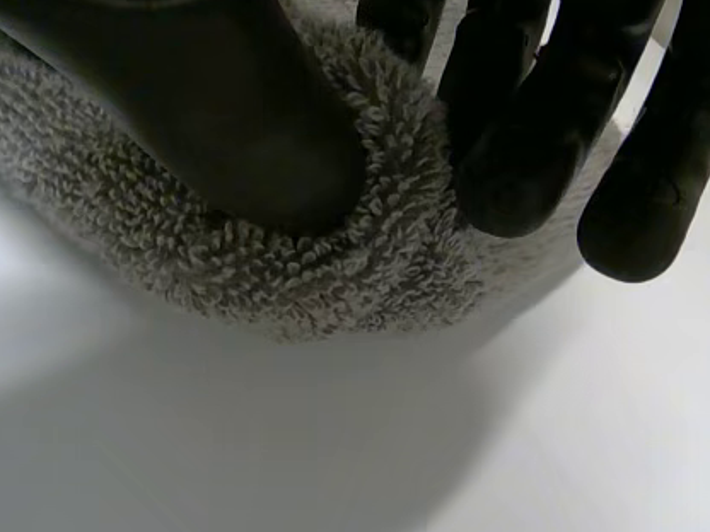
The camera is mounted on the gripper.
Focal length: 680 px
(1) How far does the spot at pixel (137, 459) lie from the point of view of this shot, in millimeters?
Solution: 129 mm
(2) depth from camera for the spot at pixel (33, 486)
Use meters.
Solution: 0.119 m
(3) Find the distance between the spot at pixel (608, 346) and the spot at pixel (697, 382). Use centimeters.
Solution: 4.3 cm
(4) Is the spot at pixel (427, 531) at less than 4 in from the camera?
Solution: no
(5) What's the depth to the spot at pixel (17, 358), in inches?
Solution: 5.2 in
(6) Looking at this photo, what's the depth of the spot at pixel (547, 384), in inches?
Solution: 7.6 in
